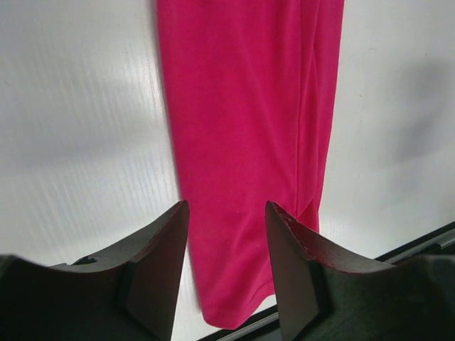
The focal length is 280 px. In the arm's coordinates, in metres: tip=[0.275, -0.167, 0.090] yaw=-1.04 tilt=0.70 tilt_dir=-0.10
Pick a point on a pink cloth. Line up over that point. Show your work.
Pink cloth: at (250, 65)
Spot straight below the gripper: (182, 171)
Error right in the image ≈ 0.052 m
Error up in the image ≈ 0.075 m
Image right, in the arm's axes = (cos(yaw), sin(yaw)) = (cos(-1.04), sin(-1.04)) = (0.506, -0.862)
Image up, in the arm's axes = (-sin(yaw), cos(yaw)) = (0.862, 0.506)
Move = error right × image right + error up × image up = 0.052 × (0.506, -0.862) + 0.075 × (0.862, 0.506) = (0.091, -0.007) m
New position = tip + move = (0.275, -0.167) + (0.091, -0.007) = (0.366, -0.174) m
Distance to move = √(0.091² + (-0.007)²) = 0.091 m
Lined up to begin with (within 0.02 m)? 0.091 ≥ 0.02, so no
